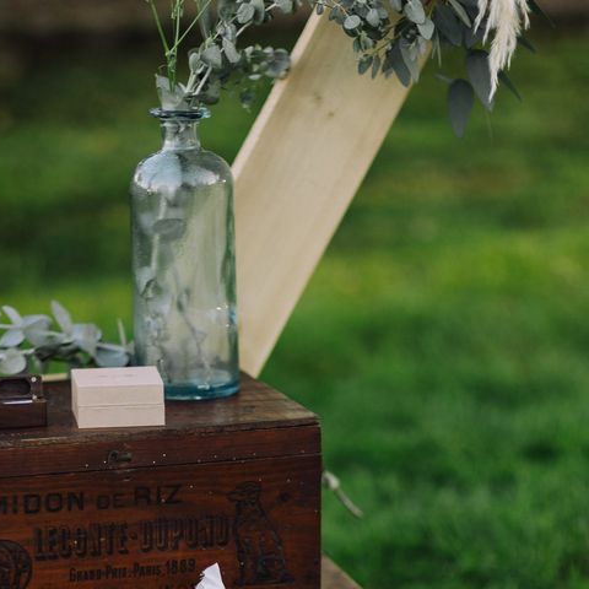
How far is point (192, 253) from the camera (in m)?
2.477
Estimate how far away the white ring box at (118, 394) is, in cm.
236.1
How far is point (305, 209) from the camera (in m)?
2.604
